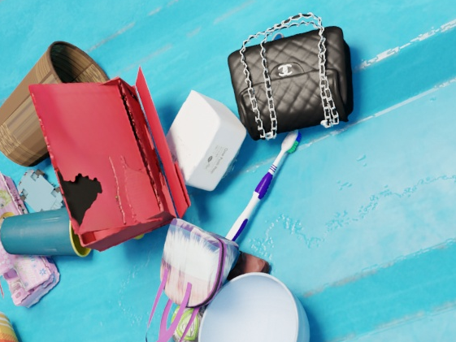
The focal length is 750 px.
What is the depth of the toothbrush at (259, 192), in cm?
99.3
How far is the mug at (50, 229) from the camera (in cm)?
111.9
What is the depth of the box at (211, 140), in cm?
102.8
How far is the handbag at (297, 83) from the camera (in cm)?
94.1
